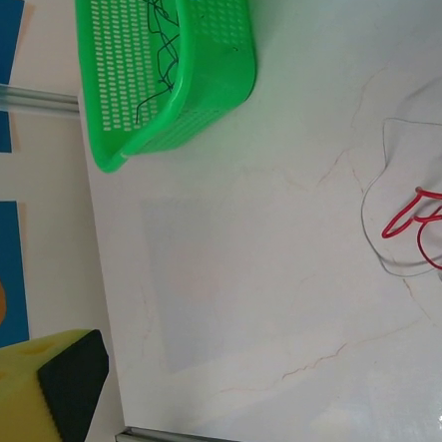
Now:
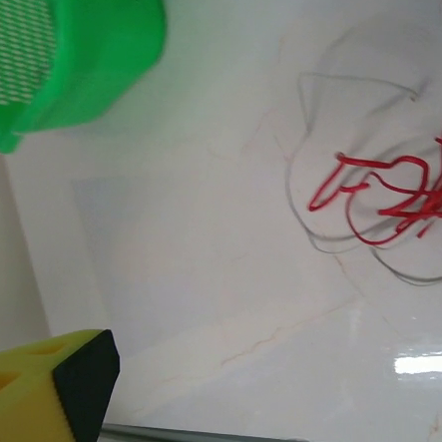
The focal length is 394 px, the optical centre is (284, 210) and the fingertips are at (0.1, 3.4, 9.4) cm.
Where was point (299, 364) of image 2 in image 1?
[361, 381]
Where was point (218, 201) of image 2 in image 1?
[292, 225]
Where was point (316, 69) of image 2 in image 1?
[396, 114]
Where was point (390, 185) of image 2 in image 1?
out of view
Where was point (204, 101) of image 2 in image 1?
[286, 136]
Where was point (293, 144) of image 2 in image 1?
[370, 178]
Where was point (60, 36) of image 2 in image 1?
[179, 77]
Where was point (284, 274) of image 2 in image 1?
[353, 295]
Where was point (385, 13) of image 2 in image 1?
out of view
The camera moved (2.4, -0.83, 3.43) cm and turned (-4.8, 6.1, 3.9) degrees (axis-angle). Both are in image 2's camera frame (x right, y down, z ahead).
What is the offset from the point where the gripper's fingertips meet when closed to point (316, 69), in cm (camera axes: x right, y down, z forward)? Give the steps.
Same point in image 1: (396, 114)
Lens distortion: small
Without the rotation = (396, 114) rotated by (4.8, -6.1, -3.9) degrees = (346, 75)
Shift in x = 346 − 316 = 30 px
Pixels from centre = 346 − 284 = 62 px
Depth = (focal length × move right − pixels from centre × move ahead) / shift = (394 × 2.4 − 62 × 3.43) / 30 = (945.6 − 212.66) / 30 = 732.94 / 30 = 24.4 cm
Right of the camera = (x − centre x) × depth / focal length = (316 − 284) × 24.4 / 394 = 2.0 cm
Down from the camera = (y − centre y) × depth / focal length = (69 − 210) × 24.4 / 394 = -8.7 cm
From the fingertips = (right, down, depth) − fingertips = (2.0, -8.7, 24.4) − (0.1, 3.4, 9.4) = (1.9, -12.1, 15.0) cm
Between the fingers? no
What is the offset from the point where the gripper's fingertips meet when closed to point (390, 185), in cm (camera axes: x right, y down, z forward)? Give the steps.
Same point in image 1: out of view, so can't triangulate
Depth by eye ≈ 21.2 cm
Right of the camera = (x − centre x) × depth / focal length = (390 − 284) × 21.2 / 394 = 5.7 cm
Down from the camera = (y − centre y) × depth / focal length = (185 − 210) × 21.2 / 394 = -1.3 cm
From the fingertips = (right, down, depth) − fingertips = (5.7, -1.3, 21.2) − (0.1, 3.4, 9.4) = (5.6, -4.7, 11.8) cm
Between the fingers? no
